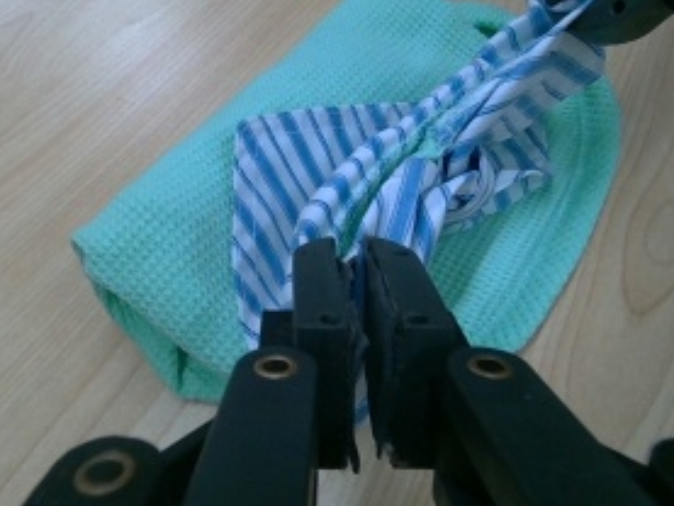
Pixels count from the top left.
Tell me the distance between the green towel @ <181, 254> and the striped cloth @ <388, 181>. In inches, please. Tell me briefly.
Straight line: 2.5 in.
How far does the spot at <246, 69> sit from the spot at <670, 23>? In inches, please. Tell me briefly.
Best guess: 6.6 in.
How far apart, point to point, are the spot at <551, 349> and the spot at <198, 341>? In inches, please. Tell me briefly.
Roughly 4.0 in in a straight line.
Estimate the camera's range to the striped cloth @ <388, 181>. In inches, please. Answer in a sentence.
The striped cloth @ <388, 181> sits about 5.7 in away.
